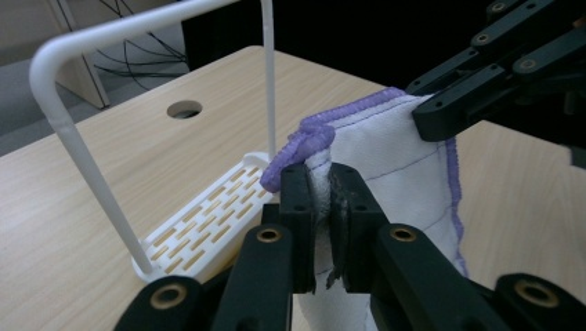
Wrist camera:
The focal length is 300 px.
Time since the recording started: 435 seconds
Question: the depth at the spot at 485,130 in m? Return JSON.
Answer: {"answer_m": 0.418}

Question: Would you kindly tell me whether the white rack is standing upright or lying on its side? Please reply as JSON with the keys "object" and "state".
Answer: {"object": "white rack", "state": "upright"}

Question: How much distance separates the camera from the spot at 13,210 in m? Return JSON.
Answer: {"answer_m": 0.287}

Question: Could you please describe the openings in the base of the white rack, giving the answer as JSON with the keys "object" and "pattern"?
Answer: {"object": "white rack base", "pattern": "rows of elongated slots"}

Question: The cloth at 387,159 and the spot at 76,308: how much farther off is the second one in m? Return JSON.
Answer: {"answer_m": 0.095}

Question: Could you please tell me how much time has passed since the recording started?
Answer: 435 seconds have passed since the recording started.

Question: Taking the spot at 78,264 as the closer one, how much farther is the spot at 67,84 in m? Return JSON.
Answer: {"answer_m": 1.331}

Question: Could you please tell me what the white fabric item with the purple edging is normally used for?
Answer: Wiping and cleaning surfaces

